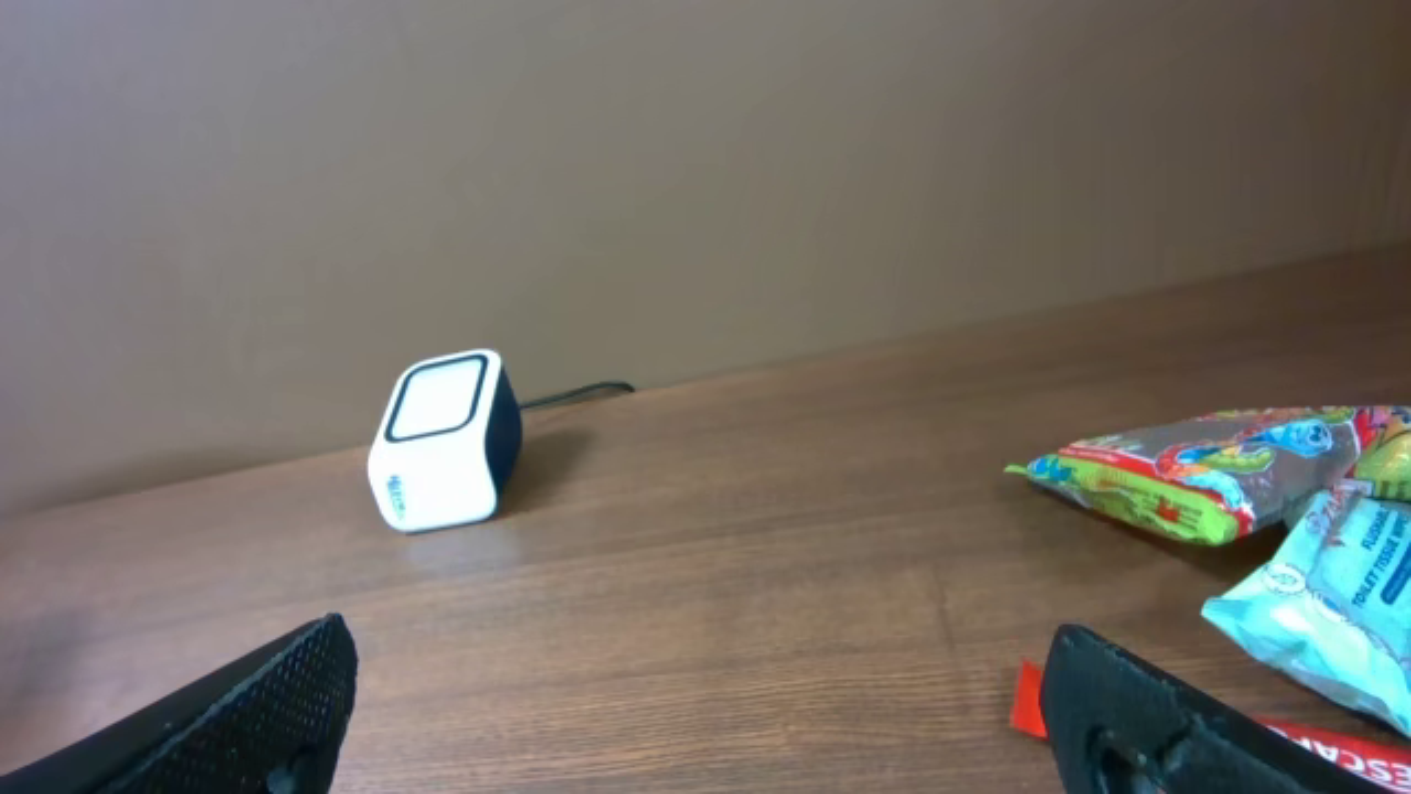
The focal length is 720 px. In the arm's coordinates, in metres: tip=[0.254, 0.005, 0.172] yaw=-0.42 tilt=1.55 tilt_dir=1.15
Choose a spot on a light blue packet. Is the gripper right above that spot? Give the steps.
Light blue packet: at (1328, 589)
Going straight down, the gripper lands: below the image
Gap right in the image ≈ 0.200 m
Gap up in the image ≈ 0.133 m
Image right, in the arm's axes = (cos(yaw), sin(yaw)) = (cos(-0.42), sin(-0.42)) = (0.913, -0.408)
Image up, in the arm's axes = (-sin(yaw), cos(yaw)) = (0.408, 0.913)
Move = gap right × image right + gap up × image up = 0.200 × (0.913, -0.408) + 0.133 × (0.408, 0.913) = (0.237, 0.040) m
New position = tip + move = (0.254, 0.005) + (0.237, 0.040) = (0.491, 0.045) m
Distance to move = √(0.237² + 0.040²) = 0.240 m
Lined up (within 0.02 m)? 0.240 ≥ 0.02, so no
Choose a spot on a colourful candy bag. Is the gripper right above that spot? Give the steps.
Colourful candy bag: at (1211, 468)
Going straight down, the gripper lands: below the image
Gap right in the image ≈ 0.185 m
Gap up in the image ≈ 0.178 m
Image right, in the arm's axes = (cos(yaw), sin(yaw)) = (cos(-0.42), sin(-0.42)) = (0.913, -0.408)
Image up, in the arm's axes = (-sin(yaw), cos(yaw)) = (0.408, 0.913)
Move = gap right × image right + gap up × image up = 0.185 × (0.913, -0.408) + 0.178 × (0.408, 0.913) = (0.242, 0.087) m
New position = tip + move = (0.254, 0.005) + (0.242, 0.087) = (0.496, 0.092) m
Distance to move = √(0.242² + 0.087²) = 0.257 m
Lined up (within 0.02 m)? 0.257 ≥ 0.02, so no
